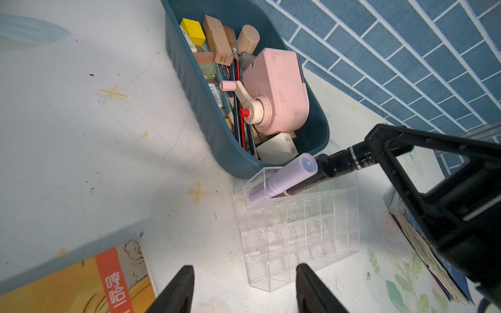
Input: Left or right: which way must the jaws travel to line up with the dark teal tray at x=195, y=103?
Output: Left, no doubt.
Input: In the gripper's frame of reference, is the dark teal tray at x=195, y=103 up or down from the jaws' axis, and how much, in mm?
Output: It's 58 mm up.
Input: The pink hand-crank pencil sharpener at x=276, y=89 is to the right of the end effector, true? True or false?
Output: True.
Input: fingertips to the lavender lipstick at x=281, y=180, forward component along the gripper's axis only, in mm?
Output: Around 72 mm to go.
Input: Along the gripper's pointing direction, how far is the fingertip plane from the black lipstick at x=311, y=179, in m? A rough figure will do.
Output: Looks like 0.07 m.
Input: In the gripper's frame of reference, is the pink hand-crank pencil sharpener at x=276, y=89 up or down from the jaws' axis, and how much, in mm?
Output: Shift 72 mm up.
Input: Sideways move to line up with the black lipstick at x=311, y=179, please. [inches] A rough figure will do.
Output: Close to 2 in to the right.
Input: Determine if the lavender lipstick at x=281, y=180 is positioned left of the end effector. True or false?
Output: False.
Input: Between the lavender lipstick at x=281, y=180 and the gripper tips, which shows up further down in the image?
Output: The gripper tips are further down in the image.
